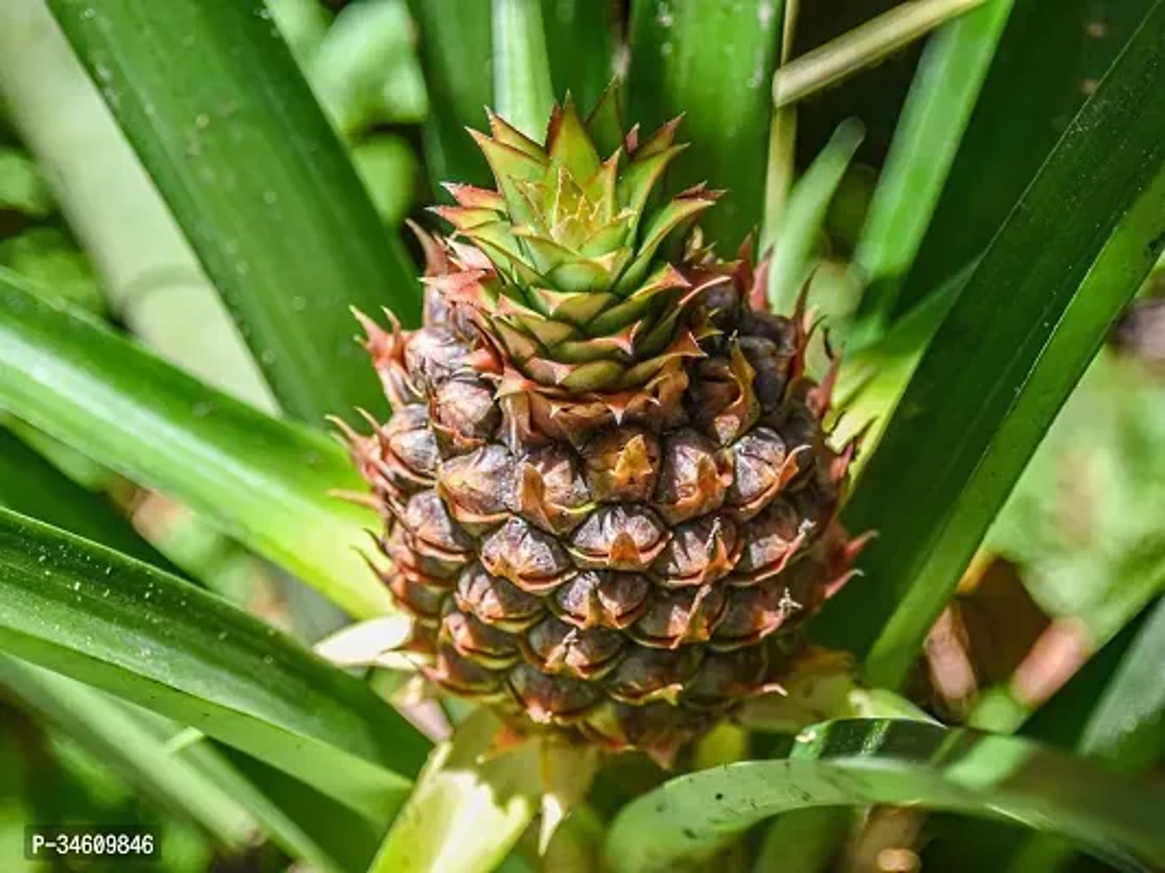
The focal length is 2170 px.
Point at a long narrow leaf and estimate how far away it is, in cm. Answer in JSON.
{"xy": [808, 217], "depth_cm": 65.2}
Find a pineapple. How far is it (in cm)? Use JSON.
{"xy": [598, 452], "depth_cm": 51.6}
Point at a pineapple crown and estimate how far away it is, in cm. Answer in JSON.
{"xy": [579, 254], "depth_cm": 49.5}
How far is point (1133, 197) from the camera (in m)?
0.48
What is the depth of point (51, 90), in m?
0.87
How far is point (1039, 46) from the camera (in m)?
0.62
